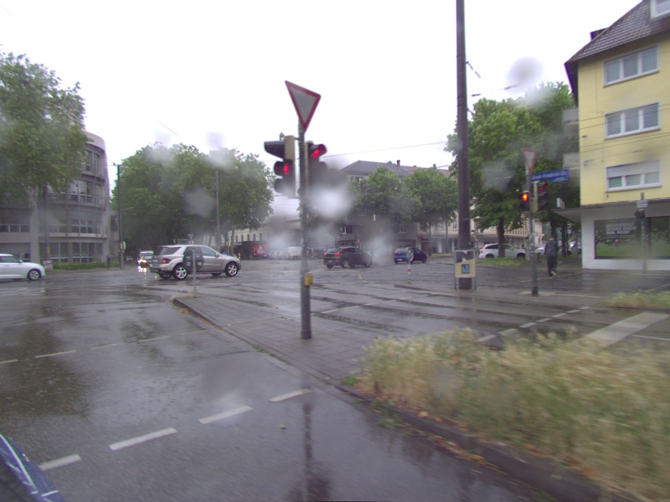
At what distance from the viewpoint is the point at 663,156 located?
65.4 ft

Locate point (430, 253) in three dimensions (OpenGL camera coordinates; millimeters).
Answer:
(16849, -428, -73072)

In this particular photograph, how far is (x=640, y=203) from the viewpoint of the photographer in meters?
18.4

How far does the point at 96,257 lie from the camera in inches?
2279

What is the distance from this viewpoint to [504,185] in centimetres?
3294

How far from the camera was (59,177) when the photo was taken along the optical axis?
1492 inches

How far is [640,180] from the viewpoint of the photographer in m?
20.8

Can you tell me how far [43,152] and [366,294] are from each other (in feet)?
120

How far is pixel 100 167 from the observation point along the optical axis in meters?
61.0

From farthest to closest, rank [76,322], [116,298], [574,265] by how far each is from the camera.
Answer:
1. [574,265]
2. [116,298]
3. [76,322]

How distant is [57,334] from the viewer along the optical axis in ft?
25.9

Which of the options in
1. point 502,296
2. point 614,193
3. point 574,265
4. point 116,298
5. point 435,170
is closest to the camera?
point 502,296

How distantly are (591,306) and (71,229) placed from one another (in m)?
59.9

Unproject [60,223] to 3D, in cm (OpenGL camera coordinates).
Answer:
(-3465, 339, -5396)

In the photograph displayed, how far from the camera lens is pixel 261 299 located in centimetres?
1241

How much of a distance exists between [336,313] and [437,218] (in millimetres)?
63006

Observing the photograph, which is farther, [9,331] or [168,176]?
[168,176]

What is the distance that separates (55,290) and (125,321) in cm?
1069

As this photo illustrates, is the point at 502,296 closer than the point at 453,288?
Yes

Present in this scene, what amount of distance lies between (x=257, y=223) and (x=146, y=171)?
72.4ft

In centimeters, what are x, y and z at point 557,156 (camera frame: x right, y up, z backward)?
(2104, 870, -3892)

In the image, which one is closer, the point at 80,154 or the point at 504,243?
the point at 504,243

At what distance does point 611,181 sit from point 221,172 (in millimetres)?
59441
